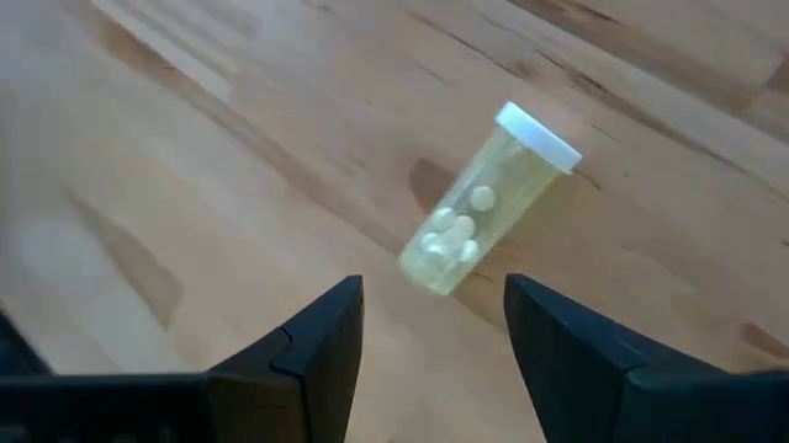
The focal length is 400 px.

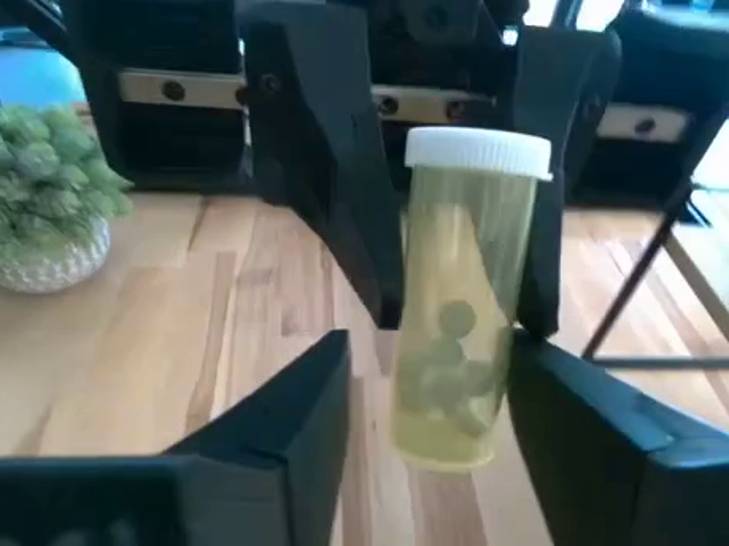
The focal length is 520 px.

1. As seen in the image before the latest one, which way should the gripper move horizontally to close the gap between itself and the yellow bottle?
right
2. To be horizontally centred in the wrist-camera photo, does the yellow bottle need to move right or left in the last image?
left
